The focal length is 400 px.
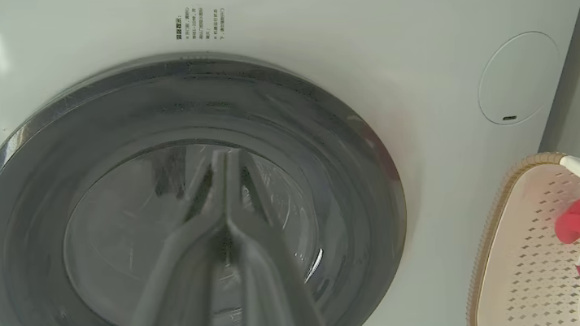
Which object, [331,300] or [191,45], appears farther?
[331,300]

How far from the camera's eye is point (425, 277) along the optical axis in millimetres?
599

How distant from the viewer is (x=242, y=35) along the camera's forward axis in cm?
39.2

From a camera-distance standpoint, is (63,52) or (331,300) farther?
(331,300)

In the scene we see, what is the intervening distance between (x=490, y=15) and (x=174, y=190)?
1.341 feet

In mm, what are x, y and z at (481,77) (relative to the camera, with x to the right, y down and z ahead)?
(216, -98, 477)

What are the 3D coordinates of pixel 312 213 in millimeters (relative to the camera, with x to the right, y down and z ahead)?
(27, 61, 497)

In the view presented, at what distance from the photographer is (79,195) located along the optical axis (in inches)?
16.37

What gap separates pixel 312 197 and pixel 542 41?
315 mm

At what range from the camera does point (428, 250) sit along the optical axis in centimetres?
57.6

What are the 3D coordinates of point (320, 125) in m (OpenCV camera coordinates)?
(0.032, -0.040, 0.428)

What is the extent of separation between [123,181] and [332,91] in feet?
0.848

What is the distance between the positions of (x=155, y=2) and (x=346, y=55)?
7.89 inches

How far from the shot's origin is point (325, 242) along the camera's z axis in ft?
1.686

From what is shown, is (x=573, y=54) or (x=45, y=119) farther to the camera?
(x=573, y=54)

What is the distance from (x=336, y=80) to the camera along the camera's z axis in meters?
0.434

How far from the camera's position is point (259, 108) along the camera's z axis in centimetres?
40.9

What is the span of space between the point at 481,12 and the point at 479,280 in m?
0.302

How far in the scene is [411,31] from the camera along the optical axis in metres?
0.433

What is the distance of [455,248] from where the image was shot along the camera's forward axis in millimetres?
586

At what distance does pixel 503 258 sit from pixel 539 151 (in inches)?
7.25
